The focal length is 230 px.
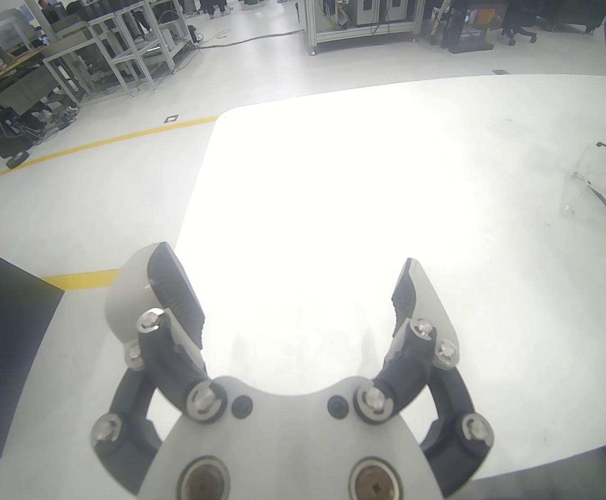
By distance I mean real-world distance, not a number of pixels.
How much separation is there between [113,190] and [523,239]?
2086mm

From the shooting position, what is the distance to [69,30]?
83.02 inches

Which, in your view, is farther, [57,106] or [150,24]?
[57,106]

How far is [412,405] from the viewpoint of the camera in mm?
162

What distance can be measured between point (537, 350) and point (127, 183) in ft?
6.811

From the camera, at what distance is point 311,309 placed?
8.47 inches

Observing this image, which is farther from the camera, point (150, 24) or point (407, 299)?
point (150, 24)

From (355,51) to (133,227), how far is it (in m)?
2.825

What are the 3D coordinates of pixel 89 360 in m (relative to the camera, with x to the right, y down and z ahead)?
(-0.894, 0.481, 0.928)

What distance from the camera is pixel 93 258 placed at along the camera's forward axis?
1241 millimetres

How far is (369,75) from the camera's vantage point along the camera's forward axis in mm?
2004

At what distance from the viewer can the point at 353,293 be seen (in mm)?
219

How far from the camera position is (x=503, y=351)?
17.3 cm

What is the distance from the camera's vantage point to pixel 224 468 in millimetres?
46

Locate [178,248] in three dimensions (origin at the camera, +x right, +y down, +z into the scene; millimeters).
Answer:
(-145, -1, 281)

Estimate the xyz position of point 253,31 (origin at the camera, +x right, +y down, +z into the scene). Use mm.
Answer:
(-660, -3483, 3432)

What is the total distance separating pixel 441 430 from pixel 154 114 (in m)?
2.918

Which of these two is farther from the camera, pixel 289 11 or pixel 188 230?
pixel 289 11

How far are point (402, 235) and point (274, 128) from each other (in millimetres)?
306

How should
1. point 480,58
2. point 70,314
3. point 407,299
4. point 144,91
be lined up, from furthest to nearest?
point 144,91 → point 480,58 → point 70,314 → point 407,299

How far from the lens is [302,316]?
213 millimetres

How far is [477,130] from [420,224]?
0.232 metres

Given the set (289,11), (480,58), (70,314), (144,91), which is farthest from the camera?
(289,11)
